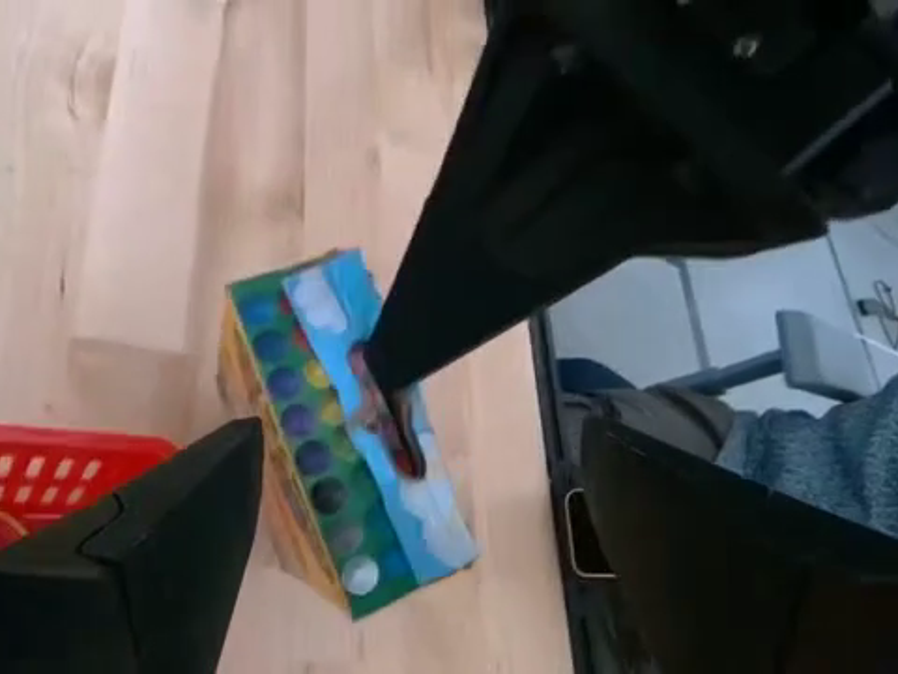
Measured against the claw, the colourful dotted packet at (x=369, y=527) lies left.
